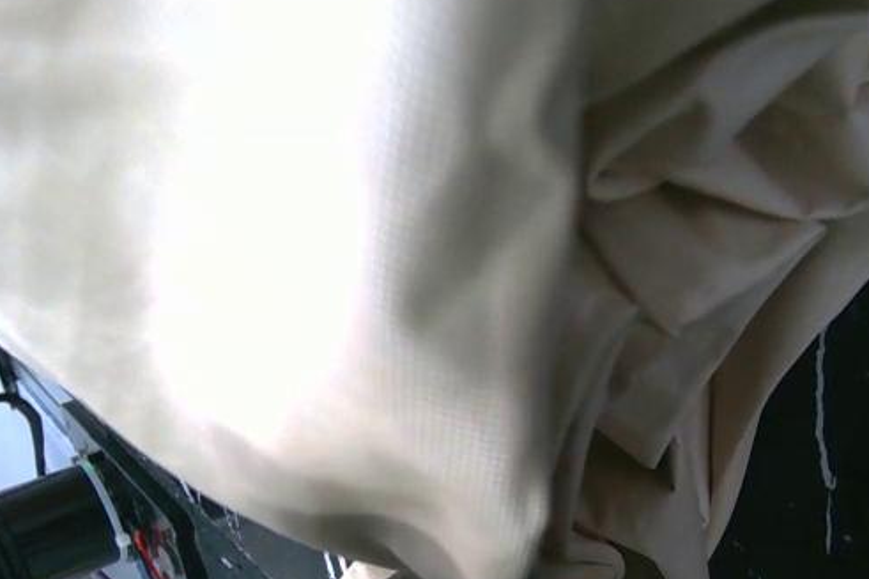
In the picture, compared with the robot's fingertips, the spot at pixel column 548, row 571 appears lower.
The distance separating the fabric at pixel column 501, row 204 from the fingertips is 9 centimetres.
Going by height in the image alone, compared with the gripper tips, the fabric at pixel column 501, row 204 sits higher.
